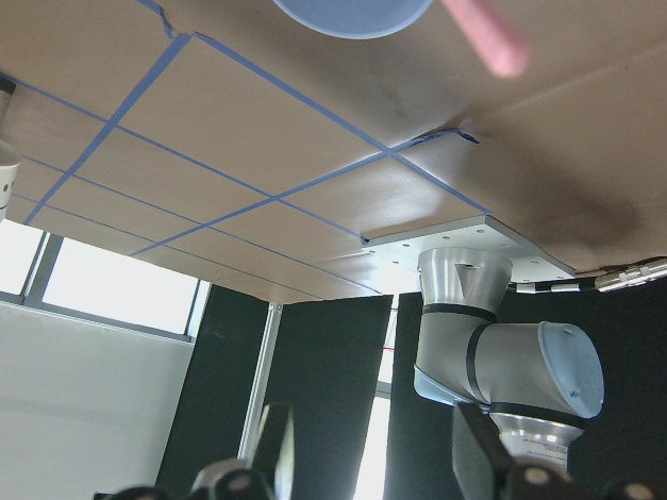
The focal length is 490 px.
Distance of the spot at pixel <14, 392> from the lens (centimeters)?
220 centimeters
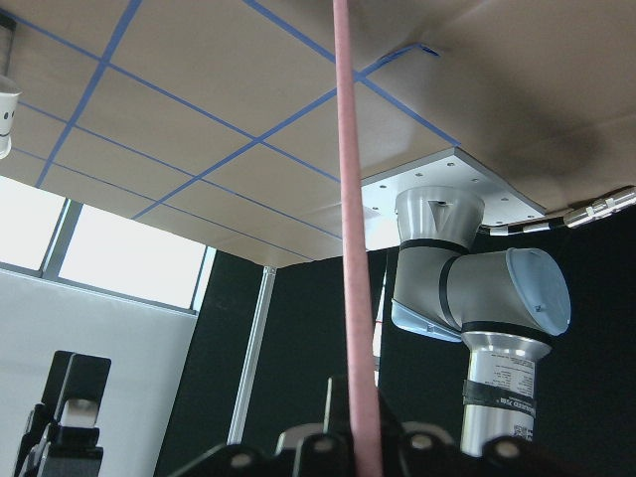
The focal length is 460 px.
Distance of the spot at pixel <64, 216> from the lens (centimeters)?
245 centimeters
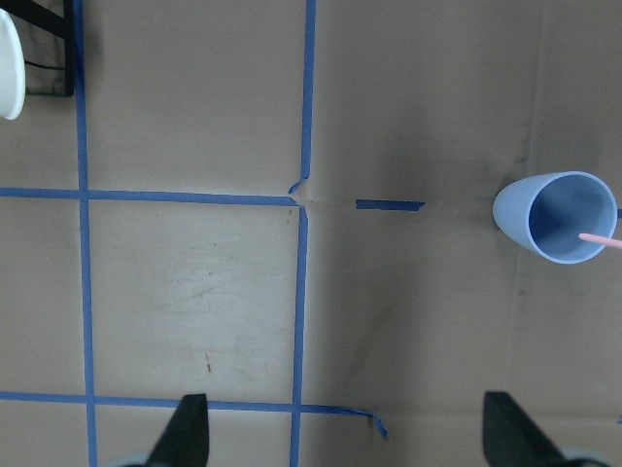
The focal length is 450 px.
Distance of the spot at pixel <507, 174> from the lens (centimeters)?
48 centimeters
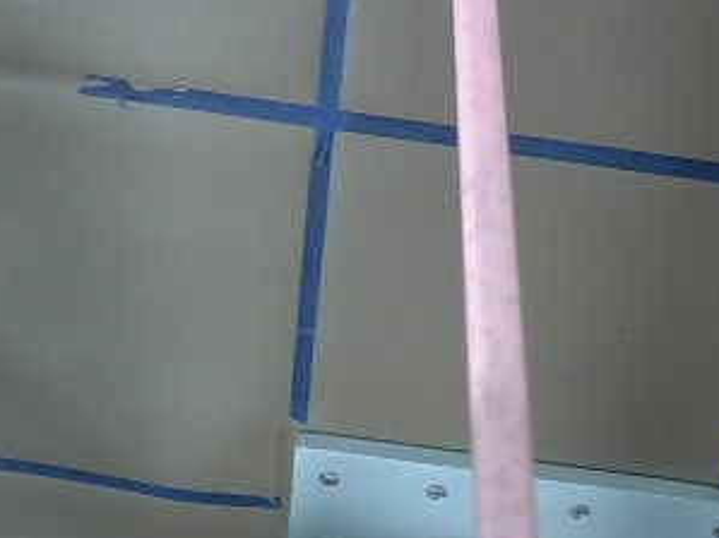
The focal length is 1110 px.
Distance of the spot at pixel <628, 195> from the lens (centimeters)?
51 centimeters
